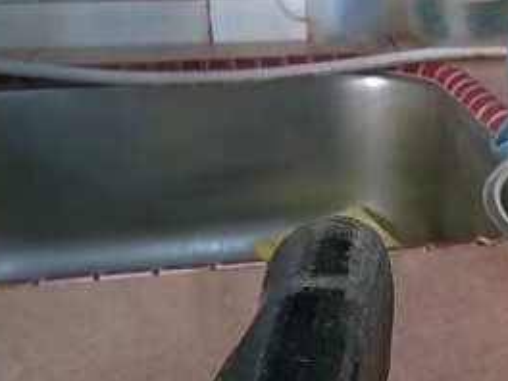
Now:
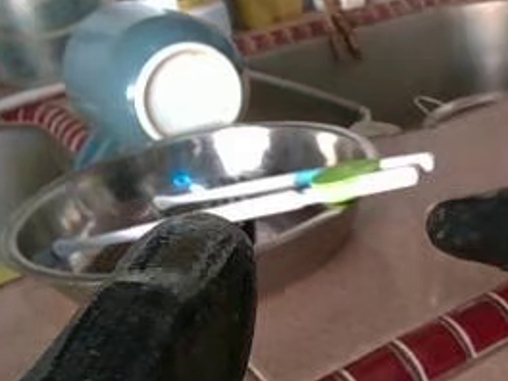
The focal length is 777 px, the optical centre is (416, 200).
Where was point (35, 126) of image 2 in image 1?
[434, 83]
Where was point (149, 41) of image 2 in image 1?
out of view
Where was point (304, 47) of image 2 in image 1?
out of view
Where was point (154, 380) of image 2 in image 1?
on the gripper
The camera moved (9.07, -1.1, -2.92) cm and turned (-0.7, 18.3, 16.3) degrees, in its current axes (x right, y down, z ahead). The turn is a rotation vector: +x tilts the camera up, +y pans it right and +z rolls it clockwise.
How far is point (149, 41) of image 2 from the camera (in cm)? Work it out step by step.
Same point in image 1: out of view, so can't triangulate
Depth by eye ≈ 38.4 cm
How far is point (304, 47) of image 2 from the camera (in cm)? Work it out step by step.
Same point in image 1: out of view, so can't triangulate
Depth by eye ≈ 71.3 cm
